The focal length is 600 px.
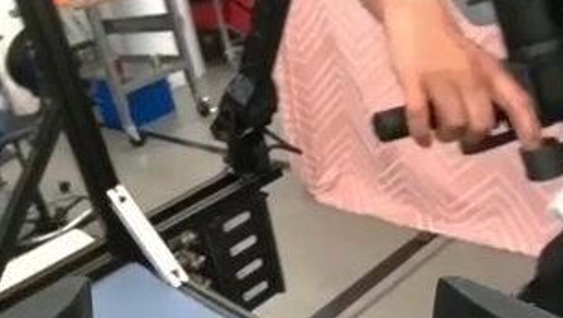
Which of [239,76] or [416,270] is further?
[416,270]

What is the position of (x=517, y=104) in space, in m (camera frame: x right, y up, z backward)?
(0.170, 0.039, -0.463)

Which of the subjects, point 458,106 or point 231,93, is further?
point 231,93

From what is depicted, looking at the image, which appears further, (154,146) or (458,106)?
(154,146)

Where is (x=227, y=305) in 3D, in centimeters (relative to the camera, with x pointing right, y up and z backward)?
(-5.8, -15.7, -63.0)

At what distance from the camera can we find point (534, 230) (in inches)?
75.85

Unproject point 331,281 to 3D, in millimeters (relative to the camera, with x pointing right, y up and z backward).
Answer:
(158, -405, -1977)

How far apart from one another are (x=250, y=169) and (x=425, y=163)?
4.340 ft

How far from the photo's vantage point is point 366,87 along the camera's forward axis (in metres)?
2.069

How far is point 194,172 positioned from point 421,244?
0.940 m

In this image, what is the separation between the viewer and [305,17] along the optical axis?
209.1 cm

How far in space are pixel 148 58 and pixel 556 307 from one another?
2419 mm

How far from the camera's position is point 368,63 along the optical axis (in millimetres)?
2015

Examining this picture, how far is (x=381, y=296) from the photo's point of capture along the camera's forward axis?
1.859 m

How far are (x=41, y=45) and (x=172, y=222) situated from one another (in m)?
0.298

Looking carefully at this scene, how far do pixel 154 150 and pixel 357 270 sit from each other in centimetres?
123.2

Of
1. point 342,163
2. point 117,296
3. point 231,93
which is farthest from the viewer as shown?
point 342,163

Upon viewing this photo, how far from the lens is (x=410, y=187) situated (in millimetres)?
2157

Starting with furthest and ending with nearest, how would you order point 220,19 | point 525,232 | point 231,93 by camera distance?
point 220,19, point 525,232, point 231,93

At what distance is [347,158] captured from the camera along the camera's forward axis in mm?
2268

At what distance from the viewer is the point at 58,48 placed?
606 millimetres

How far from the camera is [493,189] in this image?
77.28 inches

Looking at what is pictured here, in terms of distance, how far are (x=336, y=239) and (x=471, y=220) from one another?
468 mm
